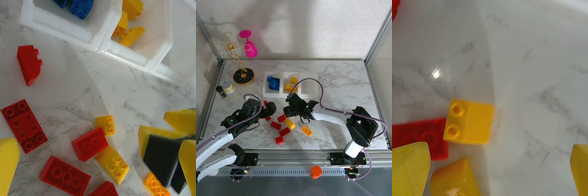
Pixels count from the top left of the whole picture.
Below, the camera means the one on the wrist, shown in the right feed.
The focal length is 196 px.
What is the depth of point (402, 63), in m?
0.19
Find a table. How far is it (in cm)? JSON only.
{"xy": [564, 81], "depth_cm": 17.1}
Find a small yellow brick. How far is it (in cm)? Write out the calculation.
Location: (468, 121)
Edge pixels: (446, 119), (491, 127)
Apparent size = sqrt((491 - 446)^2 + (127 - 119)^2) = 46 px
Actual size: about 3.8 cm
Distance from the camera = focal length * actual size / apparent size = 196 * 3.8 / 46 = 16.2 cm
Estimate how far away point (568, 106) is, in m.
0.17
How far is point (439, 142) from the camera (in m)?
0.15
